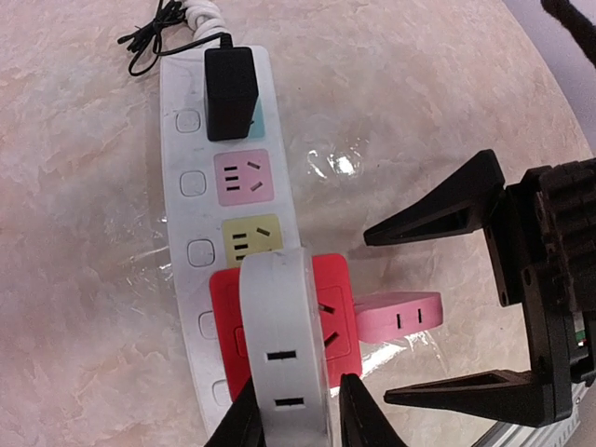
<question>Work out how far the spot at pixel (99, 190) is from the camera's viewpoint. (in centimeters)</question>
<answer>20.2 centimeters.</answer>
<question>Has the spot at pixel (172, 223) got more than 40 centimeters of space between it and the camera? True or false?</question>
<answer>False.</answer>
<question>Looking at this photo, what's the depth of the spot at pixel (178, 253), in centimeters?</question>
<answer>18.1 centimeters.</answer>
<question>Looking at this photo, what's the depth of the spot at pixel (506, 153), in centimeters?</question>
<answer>29.9 centimeters.</answer>
